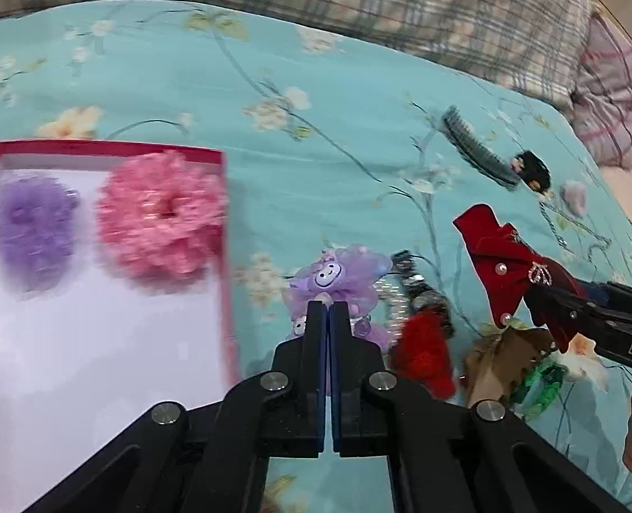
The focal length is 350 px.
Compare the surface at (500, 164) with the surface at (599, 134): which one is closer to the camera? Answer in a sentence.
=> The surface at (500, 164) sits closer.
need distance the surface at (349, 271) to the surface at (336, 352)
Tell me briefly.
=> 5.9 centimetres
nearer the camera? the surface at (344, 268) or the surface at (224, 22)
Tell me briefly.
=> Looks like the surface at (344, 268).
